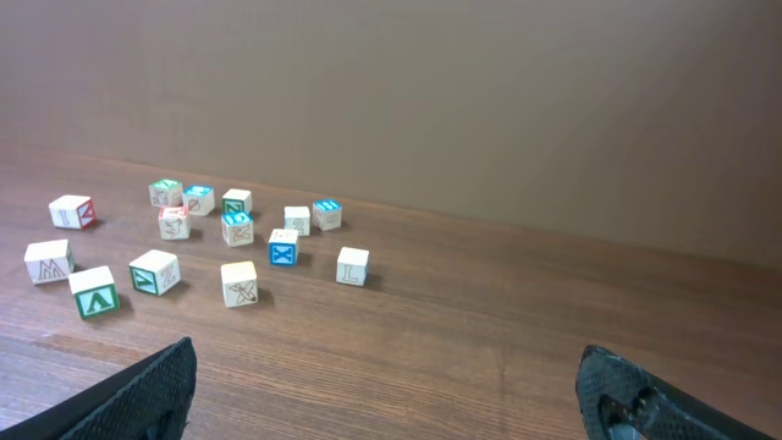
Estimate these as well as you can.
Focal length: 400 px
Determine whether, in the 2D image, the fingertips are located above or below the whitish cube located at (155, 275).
The fingertips appear below the whitish cube located at (155, 275) in the 2D image.
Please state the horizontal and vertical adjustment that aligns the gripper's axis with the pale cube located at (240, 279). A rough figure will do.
Move 5 inches left and 5 inches down.
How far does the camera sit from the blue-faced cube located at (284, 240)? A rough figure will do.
17 inches or so.
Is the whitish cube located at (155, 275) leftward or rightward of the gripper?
Left, I think.
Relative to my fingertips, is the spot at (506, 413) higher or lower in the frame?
In the frame, the spot at (506, 413) appears lower than the fingertips.
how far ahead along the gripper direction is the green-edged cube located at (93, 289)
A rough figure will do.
8 inches forward.
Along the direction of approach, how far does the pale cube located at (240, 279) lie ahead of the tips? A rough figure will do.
Roughly 9 inches ahead of the tips.
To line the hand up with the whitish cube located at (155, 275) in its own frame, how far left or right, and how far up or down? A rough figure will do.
It's 9 inches left and 5 inches down.
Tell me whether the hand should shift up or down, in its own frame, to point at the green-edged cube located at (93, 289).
You'd move down.
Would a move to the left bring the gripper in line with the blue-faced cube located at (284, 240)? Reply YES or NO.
YES
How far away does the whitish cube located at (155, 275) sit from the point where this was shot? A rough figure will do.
Roughly 15 inches from the viewpoint.
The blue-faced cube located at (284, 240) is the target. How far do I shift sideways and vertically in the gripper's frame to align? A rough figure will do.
Move 5 inches left and 5 inches down.
